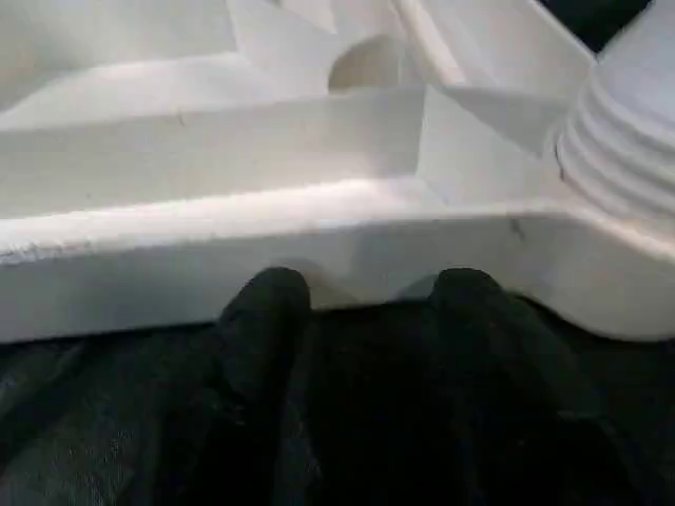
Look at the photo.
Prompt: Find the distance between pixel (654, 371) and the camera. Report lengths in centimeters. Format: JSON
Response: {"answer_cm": 12.2}

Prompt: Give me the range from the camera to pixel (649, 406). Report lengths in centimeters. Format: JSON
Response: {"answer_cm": 11.7}

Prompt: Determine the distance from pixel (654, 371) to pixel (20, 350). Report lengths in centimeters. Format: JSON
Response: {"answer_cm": 20.3}

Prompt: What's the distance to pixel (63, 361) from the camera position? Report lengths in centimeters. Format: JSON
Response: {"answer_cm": 13.8}

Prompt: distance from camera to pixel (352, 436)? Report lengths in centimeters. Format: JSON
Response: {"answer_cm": 11.1}

